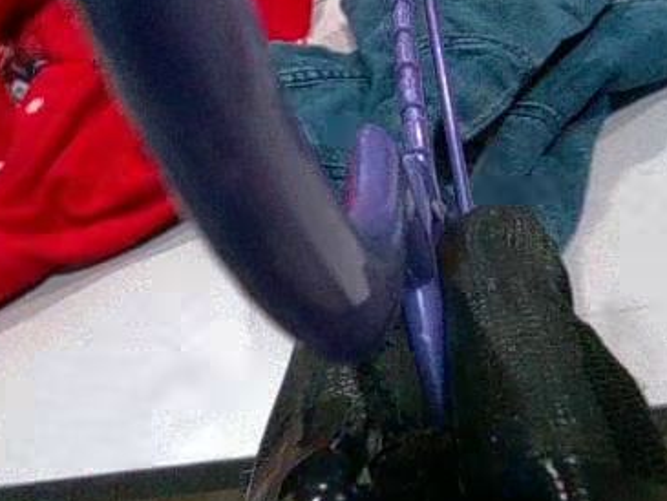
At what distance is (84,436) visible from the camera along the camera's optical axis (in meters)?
0.30

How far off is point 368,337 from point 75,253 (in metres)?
0.33

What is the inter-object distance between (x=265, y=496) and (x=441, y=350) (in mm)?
22

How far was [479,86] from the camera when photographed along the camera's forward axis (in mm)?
297

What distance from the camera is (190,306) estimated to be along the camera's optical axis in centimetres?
33.2

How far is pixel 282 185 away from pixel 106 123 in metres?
0.37

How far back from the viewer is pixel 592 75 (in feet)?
1.03

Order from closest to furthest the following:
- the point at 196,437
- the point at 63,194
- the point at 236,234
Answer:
the point at 236,234 → the point at 196,437 → the point at 63,194

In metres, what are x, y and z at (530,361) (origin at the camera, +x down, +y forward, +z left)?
(0.010, 0.065, -0.017)

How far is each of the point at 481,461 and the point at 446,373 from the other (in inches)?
0.41

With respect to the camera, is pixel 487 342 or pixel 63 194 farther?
pixel 63 194

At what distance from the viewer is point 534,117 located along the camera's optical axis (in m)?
0.30

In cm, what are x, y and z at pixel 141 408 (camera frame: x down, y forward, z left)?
(6.1, 29.8, 7.4)

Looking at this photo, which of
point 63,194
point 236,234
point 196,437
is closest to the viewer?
point 236,234

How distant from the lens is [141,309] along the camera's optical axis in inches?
13.37

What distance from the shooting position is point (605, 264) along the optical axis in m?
0.28

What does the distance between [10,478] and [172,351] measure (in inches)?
2.91

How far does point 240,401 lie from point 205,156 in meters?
0.25

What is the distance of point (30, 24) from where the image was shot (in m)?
0.47

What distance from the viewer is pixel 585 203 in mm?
303

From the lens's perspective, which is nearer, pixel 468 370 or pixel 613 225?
pixel 468 370

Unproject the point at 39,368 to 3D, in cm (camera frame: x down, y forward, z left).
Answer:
(5.1, 33.5, 12.7)

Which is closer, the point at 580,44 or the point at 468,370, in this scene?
the point at 468,370
